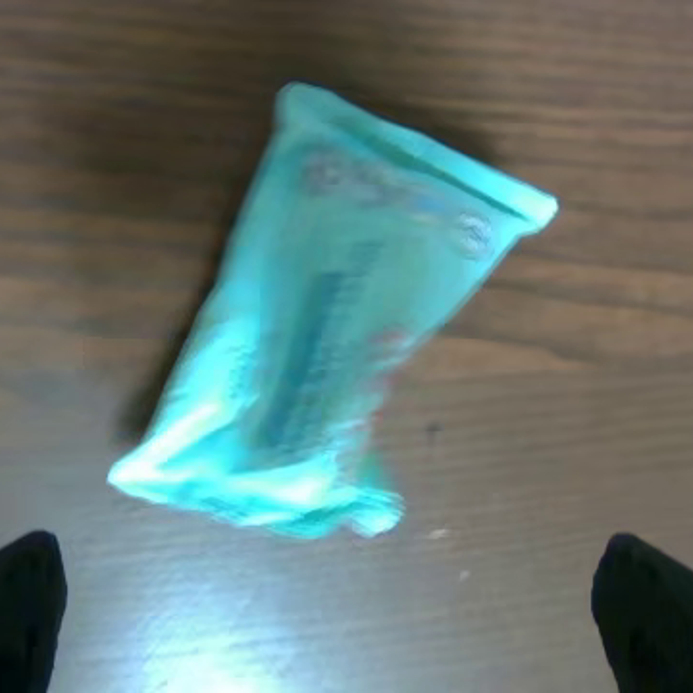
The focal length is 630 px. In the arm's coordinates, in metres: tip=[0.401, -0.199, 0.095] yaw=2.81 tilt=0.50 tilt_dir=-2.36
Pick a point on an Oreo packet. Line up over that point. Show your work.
Oreo packet: pixel (384, 222)
Spot straight below the gripper: (258, 473)
Error right in the picture ≈ 0.034 m
Error up in the picture ≈ 0.068 m
Picture right, in the arm's axes = (cos(yaw), sin(yaw)) = (cos(2.81), sin(2.81)) = (-0.946, 0.326)
Picture up, in the arm's axes = (-sin(yaw), cos(yaw)) = (-0.326, -0.946)
Move = error right × picture right + error up × picture up = 0.034 × (-0.946, 0.326) + 0.068 × (-0.326, -0.946) = (-0.054, -0.053) m
New position = tip + move = (0.401, -0.199) + (-0.054, -0.053) = (0.347, -0.252) m
Distance to move = √((-0.054)² + (-0.053)²) = 0.076 m
Already lined up (within 0.02 m)? 0.076 ≥ 0.02, so no
